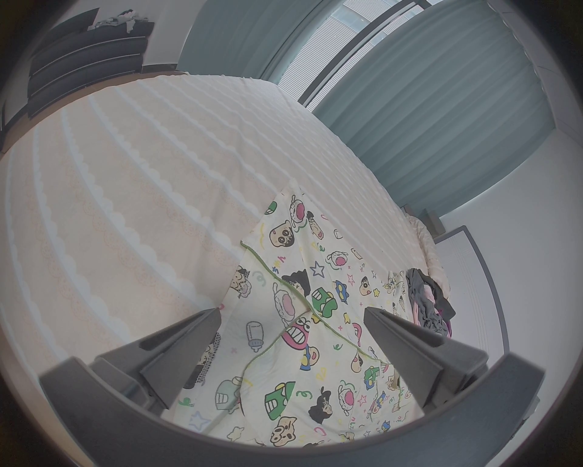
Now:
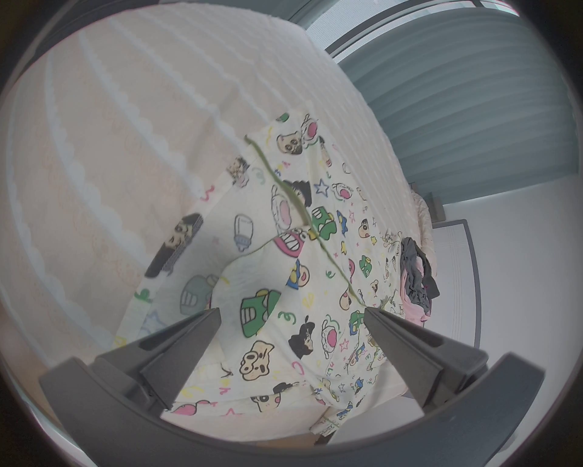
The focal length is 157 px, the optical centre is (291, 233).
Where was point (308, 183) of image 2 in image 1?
[304, 271]
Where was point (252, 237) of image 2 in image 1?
[263, 338]
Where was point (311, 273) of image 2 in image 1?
[320, 351]
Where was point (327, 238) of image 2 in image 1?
[330, 315]
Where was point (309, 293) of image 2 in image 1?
[321, 368]
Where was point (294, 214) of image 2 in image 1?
[297, 303]
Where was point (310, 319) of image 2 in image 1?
[325, 389]
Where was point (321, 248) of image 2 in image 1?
[326, 327]
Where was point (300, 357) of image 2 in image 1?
[320, 422]
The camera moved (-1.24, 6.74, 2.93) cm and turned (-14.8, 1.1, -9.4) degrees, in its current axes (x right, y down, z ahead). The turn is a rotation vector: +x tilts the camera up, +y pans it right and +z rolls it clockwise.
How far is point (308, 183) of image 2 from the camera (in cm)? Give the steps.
Same point in image 1: (304, 271)
Lens distortion: small
With the camera's turn undone = (304, 271) rotated by (14.8, -1.1, 9.4) degrees = (298, 231)
Disparity in y = 231 − 183 = 48 px
Pixels from centre = 231 − 233 = -2 px
Depth = (focal length × move down − pixels from centre × move ahead) ÷ disparity = (157 × 6.74 − (-2) × 2.93) ÷ 48 = (1058.18 − (-5.86)) ÷ 48 = 1064.04 ÷ 48 = 22.2 cm
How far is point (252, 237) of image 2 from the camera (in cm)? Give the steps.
Same point in image 1: (263, 338)
Lens distortion: too large to triangulate
Depth ≈ 15.8 cm
